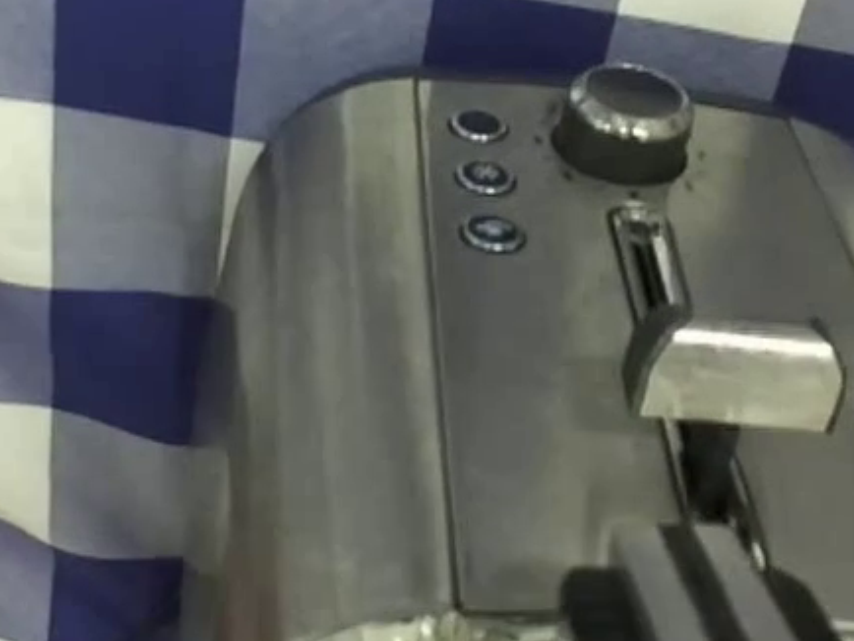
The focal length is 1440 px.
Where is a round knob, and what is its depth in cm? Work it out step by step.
Position in the image: (626, 122)
Edge pixels: (563, 106), (688, 142)
Span in the image = sqrt((688 - 563)**2 + (142 - 106)**2) = 130 px
Actual span ~ 2.5 cm
Depth = focal length * actual span / span in the image = 1440 * 2.5 / 130 = 27.7 cm
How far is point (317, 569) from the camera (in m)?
0.214
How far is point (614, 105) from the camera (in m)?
0.278
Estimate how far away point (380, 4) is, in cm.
31.8
